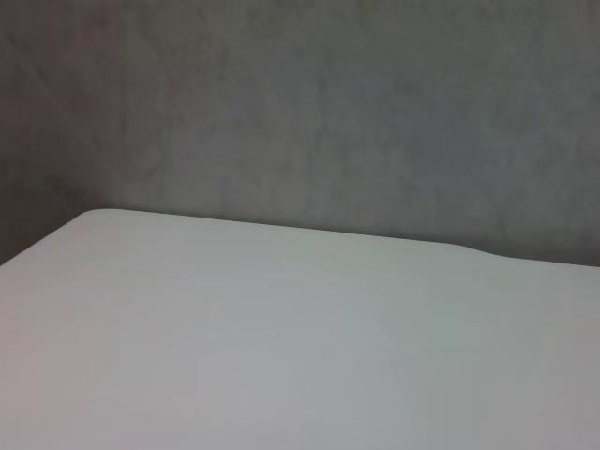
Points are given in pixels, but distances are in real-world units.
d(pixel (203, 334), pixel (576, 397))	0.23 m
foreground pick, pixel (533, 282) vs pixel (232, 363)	pixel (232, 363)
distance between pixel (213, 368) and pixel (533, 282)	0.31 m
